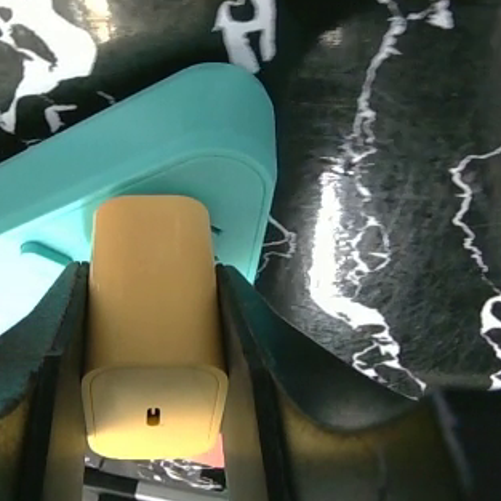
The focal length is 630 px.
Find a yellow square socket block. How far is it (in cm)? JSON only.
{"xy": [154, 383], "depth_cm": 11.5}
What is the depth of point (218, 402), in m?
0.120
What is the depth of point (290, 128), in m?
0.165
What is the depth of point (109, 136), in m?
0.147
